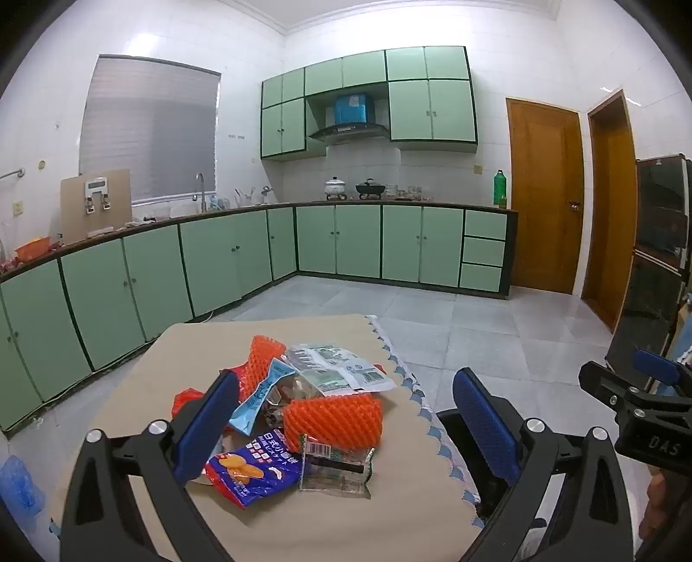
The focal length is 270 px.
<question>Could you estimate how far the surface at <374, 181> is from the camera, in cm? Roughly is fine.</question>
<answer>260 cm</answer>
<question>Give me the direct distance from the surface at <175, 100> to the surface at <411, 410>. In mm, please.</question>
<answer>2689 mm</answer>
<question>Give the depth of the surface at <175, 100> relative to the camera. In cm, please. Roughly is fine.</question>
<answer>147 cm</answer>
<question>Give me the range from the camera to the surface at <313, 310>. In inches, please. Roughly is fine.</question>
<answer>77 in</answer>
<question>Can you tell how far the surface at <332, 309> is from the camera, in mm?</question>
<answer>1935 mm</answer>
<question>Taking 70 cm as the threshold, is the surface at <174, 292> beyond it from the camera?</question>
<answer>yes</answer>
